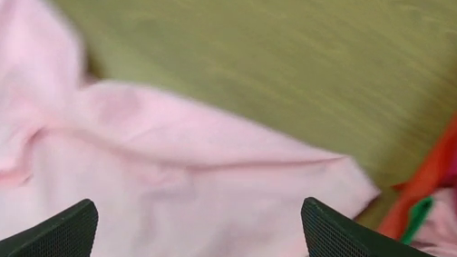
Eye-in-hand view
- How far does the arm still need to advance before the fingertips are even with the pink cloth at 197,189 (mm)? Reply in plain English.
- Along the gripper's pointing direction, the pink cloth at 197,189 lies ahead of the fingertips by 124 millimeters.
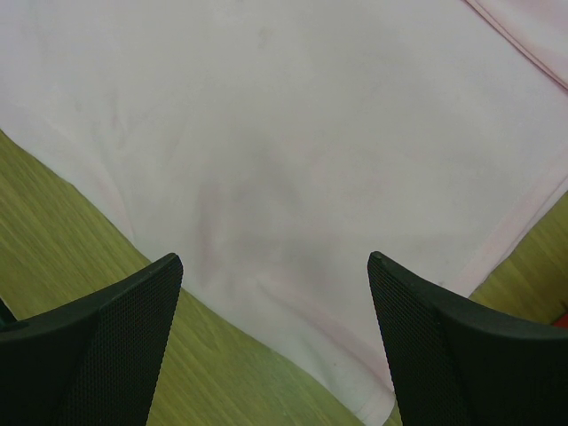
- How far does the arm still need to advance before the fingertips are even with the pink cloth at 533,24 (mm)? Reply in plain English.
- Along the gripper's pointing direction, the pink cloth at 533,24 lies ahead of the fingertips by 170 millimeters.
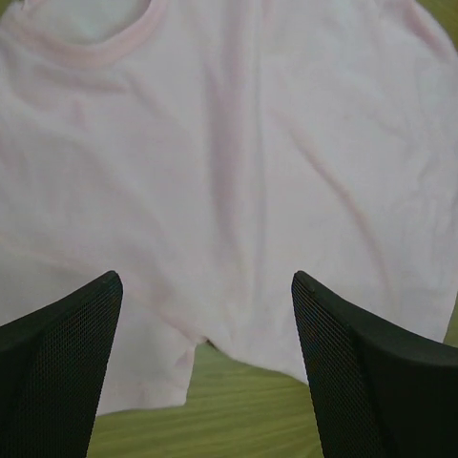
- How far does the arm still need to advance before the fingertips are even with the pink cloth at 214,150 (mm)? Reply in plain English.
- Along the gripper's pointing direction, the pink cloth at 214,150 lies ahead of the fingertips by 163 millimeters.
